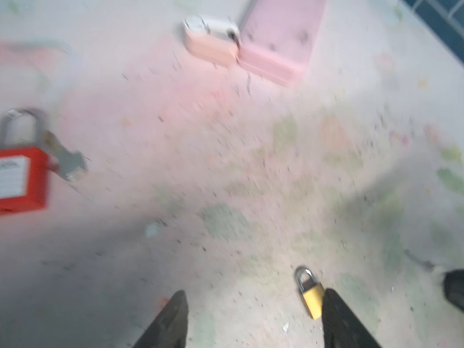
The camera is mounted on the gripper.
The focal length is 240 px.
gripper to the case at 283,23 move?? left right up down fwd back -> Right: 4.4 cm, then up: 10.1 cm, then forward: 28.0 cm.
How far is the fingertip position from the small lock at 311,295? -> About 13.8 cm.
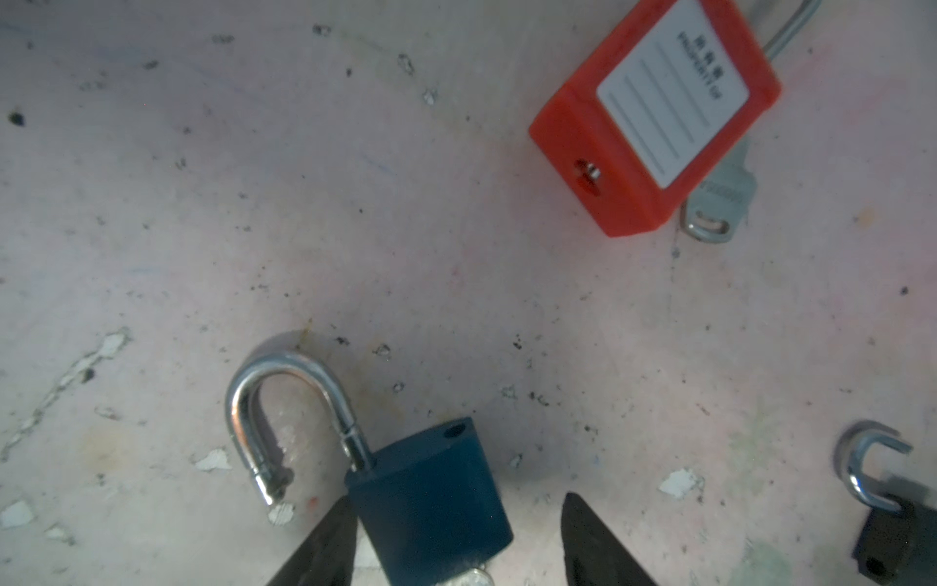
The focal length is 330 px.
gripper to the red plastic padlock at 654,121 move?? left right up down fwd back -> Right: 4.7 cm, then up: 9.2 cm, then forward: 2.5 cm.
How far is the fingertip position from the dark blue padlock at 426,471? -> About 1.9 cm.
